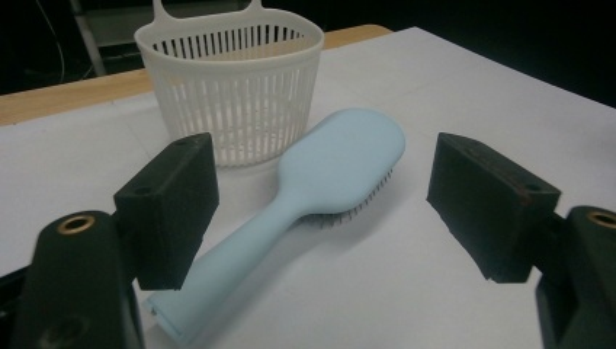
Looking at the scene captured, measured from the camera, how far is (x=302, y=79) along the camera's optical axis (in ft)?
0.796

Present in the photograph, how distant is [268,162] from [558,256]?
22.9 cm

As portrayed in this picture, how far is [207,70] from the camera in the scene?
0.199 metres

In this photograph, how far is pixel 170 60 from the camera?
0.643 ft

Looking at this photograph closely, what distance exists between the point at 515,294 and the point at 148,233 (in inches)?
8.99

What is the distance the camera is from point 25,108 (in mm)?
313

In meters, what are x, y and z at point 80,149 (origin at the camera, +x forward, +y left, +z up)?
(0.264, 0.192, 0.022)

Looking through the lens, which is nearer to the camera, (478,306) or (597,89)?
(478,306)

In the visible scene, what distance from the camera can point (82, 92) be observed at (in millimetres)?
351

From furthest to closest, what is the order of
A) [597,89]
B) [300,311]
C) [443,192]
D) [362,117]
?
[597,89], [362,117], [300,311], [443,192]

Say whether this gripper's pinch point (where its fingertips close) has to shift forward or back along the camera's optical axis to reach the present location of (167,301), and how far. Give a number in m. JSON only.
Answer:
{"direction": "forward", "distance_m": 0.042}

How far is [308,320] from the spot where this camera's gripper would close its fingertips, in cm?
11.4

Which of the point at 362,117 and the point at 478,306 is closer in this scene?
the point at 478,306

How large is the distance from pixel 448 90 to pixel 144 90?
0.382m

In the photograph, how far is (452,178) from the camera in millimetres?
99

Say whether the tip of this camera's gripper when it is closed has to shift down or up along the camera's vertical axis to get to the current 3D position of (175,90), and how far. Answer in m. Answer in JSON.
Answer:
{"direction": "up", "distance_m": 0.052}

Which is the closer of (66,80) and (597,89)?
(597,89)

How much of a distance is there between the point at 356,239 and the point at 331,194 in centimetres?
4.1

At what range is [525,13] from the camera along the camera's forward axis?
541 millimetres

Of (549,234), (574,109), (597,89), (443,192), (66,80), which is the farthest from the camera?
(66,80)

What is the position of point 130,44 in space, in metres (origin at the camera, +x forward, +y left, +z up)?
(1.443, 0.822, 0.601)

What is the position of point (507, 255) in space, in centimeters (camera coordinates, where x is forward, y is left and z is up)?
(7.9, -5.0, -2.0)

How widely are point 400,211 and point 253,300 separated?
0.431 ft

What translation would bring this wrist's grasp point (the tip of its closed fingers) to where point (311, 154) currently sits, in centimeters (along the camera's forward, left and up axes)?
(12.1, 0.2, 1.0)

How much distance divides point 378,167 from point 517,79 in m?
0.400

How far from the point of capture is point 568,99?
449 millimetres

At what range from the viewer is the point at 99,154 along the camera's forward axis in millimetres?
261
